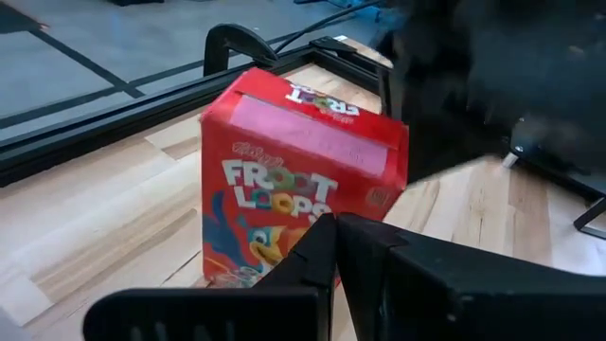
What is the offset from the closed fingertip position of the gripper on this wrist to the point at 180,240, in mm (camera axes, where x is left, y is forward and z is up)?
(97, 101, -27)

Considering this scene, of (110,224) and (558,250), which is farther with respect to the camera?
(558,250)

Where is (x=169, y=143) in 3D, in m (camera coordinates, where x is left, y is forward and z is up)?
(0.120, 0.270, 0.026)

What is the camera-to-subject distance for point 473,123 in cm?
14.9

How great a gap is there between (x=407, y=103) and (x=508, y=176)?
10.83 inches

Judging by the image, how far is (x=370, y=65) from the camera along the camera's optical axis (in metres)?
0.475

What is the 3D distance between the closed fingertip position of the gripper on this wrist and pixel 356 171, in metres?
0.021

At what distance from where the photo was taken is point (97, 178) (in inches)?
8.92

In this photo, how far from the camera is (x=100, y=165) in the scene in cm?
23.7

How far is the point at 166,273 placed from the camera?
0.192 metres

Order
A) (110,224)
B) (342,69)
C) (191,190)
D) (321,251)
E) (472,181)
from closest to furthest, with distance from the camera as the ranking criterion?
(321,251) < (110,224) < (191,190) < (472,181) < (342,69)

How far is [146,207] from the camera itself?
222 mm

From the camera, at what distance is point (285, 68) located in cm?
42.1

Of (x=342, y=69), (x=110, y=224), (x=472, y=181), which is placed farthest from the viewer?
(x=342, y=69)

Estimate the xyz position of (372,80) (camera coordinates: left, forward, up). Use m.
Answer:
(-0.096, 0.439, 0.132)

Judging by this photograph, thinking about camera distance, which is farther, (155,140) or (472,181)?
(472,181)

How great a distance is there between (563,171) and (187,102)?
0.434 m

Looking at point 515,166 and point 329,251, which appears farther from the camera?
point 515,166

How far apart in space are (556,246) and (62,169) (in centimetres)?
42.4

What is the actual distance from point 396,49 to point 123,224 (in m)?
0.205

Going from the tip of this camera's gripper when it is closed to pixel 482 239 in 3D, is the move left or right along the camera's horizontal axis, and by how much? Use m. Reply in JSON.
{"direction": "right", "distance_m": 0.145}

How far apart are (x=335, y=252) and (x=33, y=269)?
19.4cm

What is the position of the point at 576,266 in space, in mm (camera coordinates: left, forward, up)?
(-239, 268, -83)

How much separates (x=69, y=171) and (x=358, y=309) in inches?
9.65

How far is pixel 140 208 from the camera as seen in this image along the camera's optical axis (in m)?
0.220

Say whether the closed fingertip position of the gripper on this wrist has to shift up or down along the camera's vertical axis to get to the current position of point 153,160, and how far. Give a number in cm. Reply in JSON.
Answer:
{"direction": "up", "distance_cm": 2.9}

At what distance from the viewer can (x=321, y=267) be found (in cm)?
6.8
